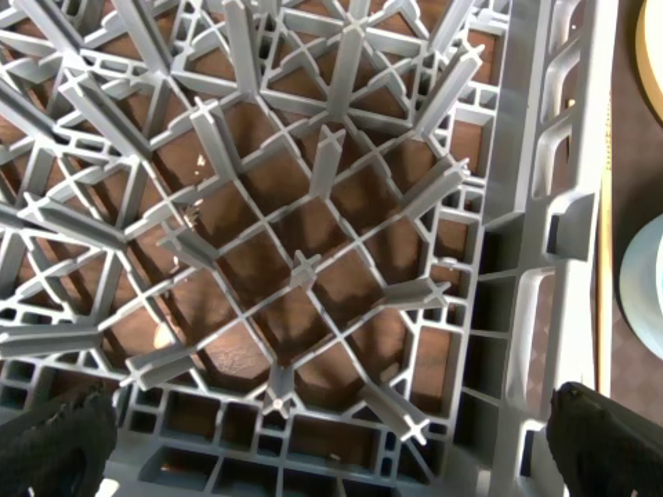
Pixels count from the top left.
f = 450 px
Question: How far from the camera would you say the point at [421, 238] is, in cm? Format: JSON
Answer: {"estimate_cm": 26.8}

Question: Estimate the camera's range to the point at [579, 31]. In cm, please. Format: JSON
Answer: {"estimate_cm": 20.6}

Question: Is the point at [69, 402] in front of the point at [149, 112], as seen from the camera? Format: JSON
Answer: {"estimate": true}

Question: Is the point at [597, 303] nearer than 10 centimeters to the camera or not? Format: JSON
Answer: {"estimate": false}

